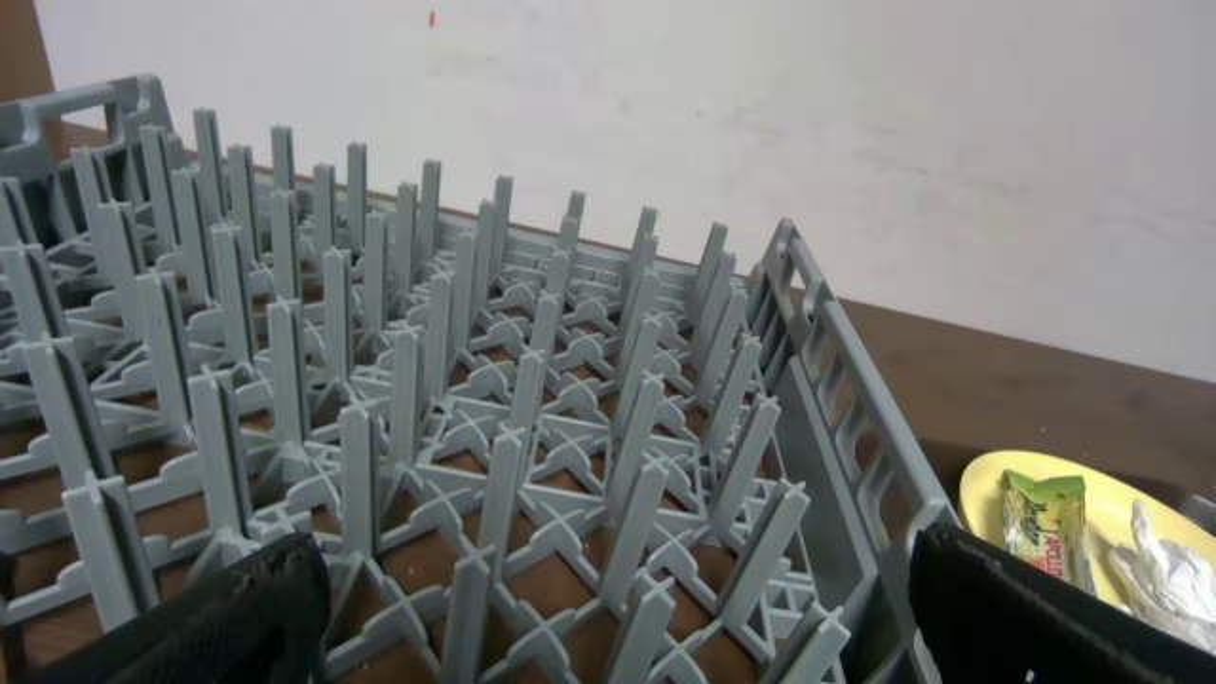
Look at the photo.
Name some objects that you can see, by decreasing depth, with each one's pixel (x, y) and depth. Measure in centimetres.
1. yellow plate: [1108, 500]; 39.8 cm
2. green snack packet: [1044, 529]; 35.8 cm
3. gray plastic dish rack: [557, 456]; 32.3 cm

